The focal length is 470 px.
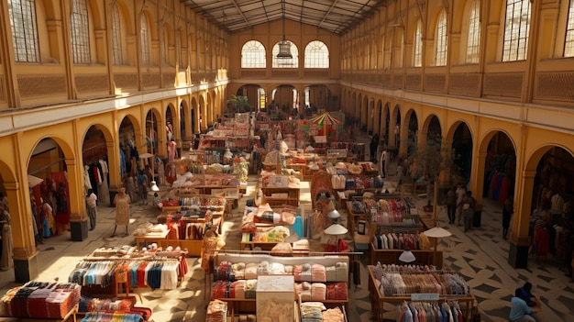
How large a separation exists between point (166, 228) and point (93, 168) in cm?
614

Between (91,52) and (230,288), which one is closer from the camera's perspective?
(230,288)

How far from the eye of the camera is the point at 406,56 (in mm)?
24969

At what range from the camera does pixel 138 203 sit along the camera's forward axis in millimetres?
20016

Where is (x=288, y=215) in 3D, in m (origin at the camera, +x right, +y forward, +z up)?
(0.04, 15.13, -1.73)

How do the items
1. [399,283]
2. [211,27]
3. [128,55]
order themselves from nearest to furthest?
[399,283], [128,55], [211,27]

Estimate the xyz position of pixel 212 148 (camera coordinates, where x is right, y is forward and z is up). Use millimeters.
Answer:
(-3942, 24969, 677)

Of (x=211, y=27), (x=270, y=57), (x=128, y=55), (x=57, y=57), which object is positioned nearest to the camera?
(x=57, y=57)

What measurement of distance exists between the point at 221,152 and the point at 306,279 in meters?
14.6

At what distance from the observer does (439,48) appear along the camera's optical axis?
69.4 ft

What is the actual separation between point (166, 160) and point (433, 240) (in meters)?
15.8

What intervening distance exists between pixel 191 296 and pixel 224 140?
1587cm

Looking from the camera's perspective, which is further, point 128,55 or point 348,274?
point 128,55

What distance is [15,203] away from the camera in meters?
12.4

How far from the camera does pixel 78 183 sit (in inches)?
618

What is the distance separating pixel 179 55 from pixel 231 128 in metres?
5.82

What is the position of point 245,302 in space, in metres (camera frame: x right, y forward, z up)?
(-0.95, 10.80, -3.22)

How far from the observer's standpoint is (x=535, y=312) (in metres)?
10.8

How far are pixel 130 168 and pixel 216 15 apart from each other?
19680 millimetres

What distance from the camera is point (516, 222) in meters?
13.7

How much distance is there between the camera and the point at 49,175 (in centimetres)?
1753

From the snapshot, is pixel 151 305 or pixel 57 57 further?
pixel 57 57

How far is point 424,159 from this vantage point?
56.6 ft
